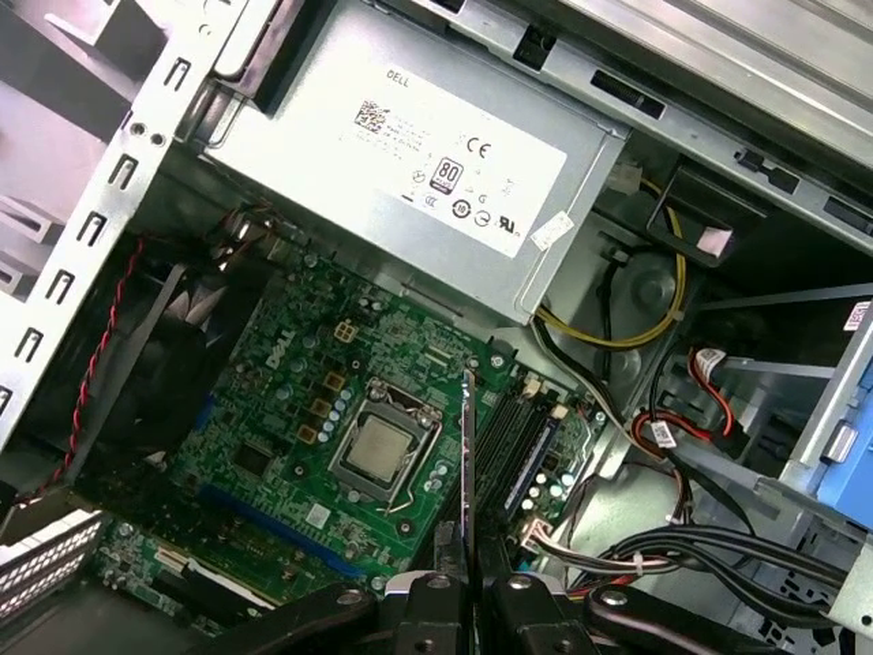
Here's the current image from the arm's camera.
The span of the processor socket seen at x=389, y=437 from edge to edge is five centimetres.
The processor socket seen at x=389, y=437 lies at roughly thirty-three centimetres from the camera.
